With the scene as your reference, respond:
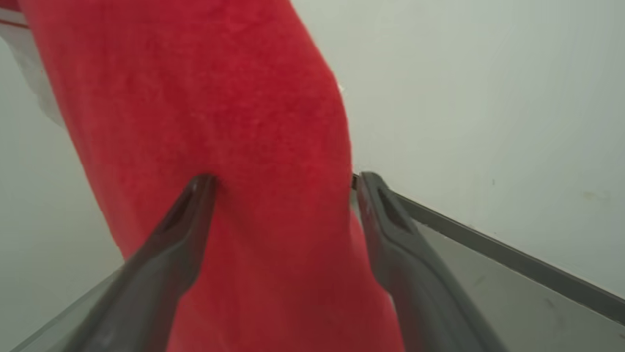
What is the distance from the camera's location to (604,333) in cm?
56.7

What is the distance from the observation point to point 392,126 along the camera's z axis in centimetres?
73.2

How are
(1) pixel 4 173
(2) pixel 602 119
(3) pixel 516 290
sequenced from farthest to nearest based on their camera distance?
(3) pixel 516 290 → (1) pixel 4 173 → (2) pixel 602 119

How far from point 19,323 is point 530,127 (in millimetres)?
872

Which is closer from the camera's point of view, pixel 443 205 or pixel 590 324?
pixel 590 324

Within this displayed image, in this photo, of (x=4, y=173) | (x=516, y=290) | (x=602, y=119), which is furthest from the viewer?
(x=516, y=290)

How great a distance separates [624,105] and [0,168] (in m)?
0.832

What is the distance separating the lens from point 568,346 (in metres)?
0.566

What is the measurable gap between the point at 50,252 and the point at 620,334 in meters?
0.936

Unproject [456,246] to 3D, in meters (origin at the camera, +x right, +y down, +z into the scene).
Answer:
(0.299, 0.147, 0.759)

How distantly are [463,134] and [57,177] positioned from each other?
0.669 m

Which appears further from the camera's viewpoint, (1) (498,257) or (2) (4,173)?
(1) (498,257)

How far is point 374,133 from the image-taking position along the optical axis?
2.571 feet

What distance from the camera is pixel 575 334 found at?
0.577 meters

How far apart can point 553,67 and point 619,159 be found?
141 millimetres

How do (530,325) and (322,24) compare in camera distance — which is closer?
(530,325)

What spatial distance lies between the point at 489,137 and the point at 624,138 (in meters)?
0.174

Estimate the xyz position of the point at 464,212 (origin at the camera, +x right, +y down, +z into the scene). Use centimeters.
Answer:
(29.5, 7.0, 71.1)

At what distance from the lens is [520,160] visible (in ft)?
1.821

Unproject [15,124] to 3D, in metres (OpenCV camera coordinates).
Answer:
(-0.433, -0.076, 0.502)

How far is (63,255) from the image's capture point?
0.605 m

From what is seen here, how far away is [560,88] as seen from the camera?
45.6cm

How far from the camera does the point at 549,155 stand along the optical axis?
0.515m
